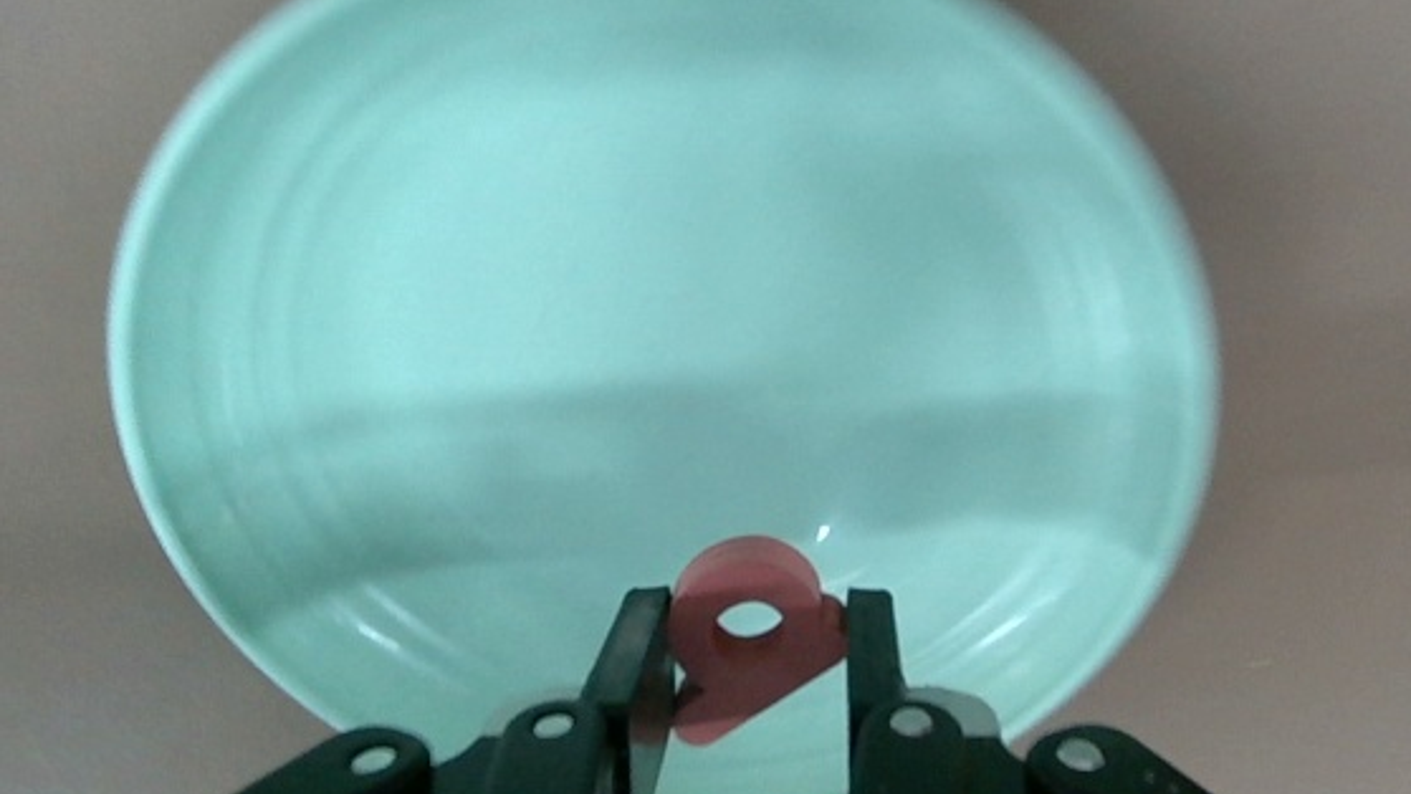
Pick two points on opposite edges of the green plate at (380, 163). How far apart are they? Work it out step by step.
Real size ≈ 18.8 cm
Opposite edges: (110, 342), (1209, 308)
Size in the image = √((1209 − 110)² + (342 − 308)²) = 1100 px
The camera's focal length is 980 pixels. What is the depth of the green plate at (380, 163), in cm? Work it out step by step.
Depth = focal length × real size ÷ size in the image = 980 × 18.8 ÷ 1100 = 16.7 cm
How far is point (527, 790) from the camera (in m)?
0.10
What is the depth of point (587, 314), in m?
0.19
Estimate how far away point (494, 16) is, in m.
0.16
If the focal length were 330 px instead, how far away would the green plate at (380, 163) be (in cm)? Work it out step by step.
Depth = focal length × real size ÷ size in the image = 330 × 18.8 ÷ 1100 = 5.6 cm
